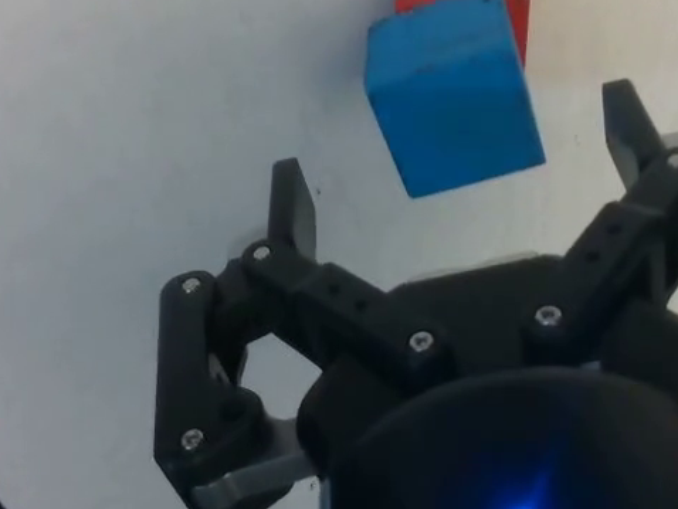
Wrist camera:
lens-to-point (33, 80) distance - 16 inches.
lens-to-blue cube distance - 11 inches.
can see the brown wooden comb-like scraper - No.
